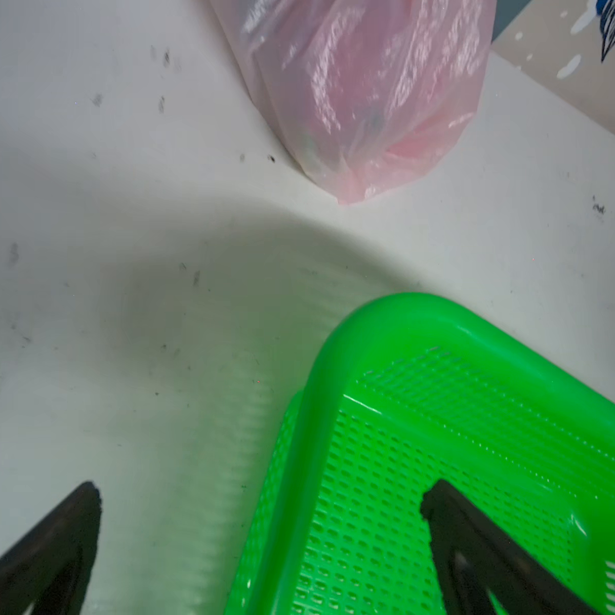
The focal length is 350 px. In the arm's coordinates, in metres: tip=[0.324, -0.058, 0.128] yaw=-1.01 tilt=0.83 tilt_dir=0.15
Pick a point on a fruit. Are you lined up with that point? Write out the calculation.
Fruit: at (368, 122)
Where the gripper would land if lowered vertically: (180, 449)
Gap right in the image ≈ 0.090 m
Gap up in the image ≈ 0.181 m
Image right, in the arm's axes = (cos(yaw), sin(yaw)) = (cos(-1.01), sin(-1.01)) = (0.532, -0.847)
Image up, in the arm's axes = (-sin(yaw), cos(yaw)) = (0.847, 0.532)
Move = gap right × image right + gap up × image up = 0.090 × (0.532, -0.847) + 0.181 × (0.847, 0.532) = (0.201, 0.020) m
Goal = tip + move = (0.324, -0.058) + (0.201, 0.020) = (0.525, -0.038) m
Distance to move = √(0.201² + 0.020²) = 0.202 m
Lined up (within 0.02 m)? 0.202 ≥ 0.02, so no
